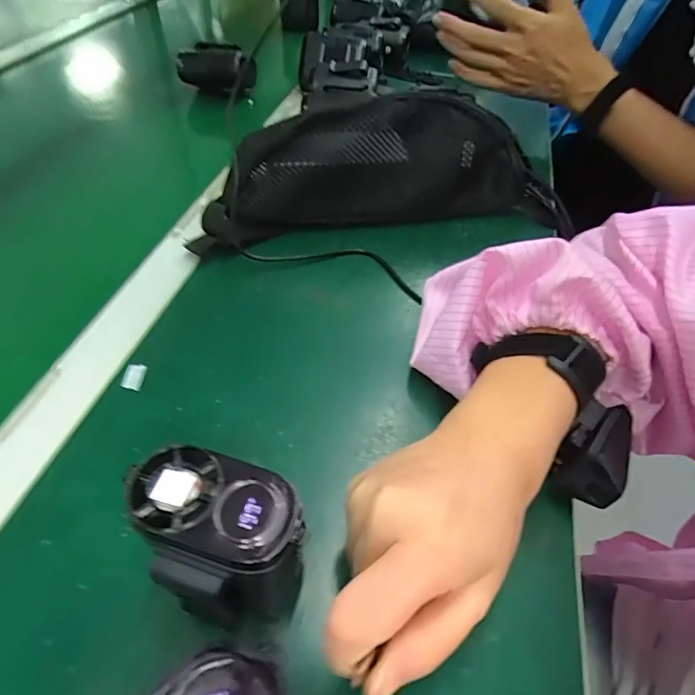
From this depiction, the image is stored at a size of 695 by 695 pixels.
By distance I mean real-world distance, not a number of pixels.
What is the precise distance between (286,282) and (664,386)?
0.880 ft

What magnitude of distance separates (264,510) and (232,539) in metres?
0.01

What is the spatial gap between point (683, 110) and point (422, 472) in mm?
529

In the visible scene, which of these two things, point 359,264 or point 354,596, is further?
point 359,264

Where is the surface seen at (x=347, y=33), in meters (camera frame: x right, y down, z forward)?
(0.000, -0.401, 0.604)

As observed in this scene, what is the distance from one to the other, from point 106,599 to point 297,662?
0.317ft

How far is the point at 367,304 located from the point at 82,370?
20.8cm

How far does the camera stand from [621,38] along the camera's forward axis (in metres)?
0.54

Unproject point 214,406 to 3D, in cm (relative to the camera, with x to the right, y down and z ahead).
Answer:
(-8.5, 3.8, 30.3)

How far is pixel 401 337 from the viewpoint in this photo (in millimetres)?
348

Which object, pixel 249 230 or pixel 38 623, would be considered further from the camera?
pixel 249 230

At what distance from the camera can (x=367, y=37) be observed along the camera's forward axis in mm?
608

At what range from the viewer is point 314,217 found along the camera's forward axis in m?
0.42

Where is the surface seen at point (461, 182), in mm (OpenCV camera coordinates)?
(105, -151, 433)

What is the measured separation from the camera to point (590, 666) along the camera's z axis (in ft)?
1.15

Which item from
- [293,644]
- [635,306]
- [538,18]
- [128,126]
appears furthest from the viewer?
[128,126]

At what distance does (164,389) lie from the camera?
310 mm

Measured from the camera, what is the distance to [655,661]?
0.33 m

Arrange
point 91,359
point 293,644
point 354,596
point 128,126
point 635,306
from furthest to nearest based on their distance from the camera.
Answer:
point 128,126
point 91,359
point 635,306
point 293,644
point 354,596

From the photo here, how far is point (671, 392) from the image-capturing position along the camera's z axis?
0.932ft

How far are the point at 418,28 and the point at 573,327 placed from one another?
66.9cm

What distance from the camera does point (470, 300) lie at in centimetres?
28.1

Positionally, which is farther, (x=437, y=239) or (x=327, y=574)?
(x=437, y=239)
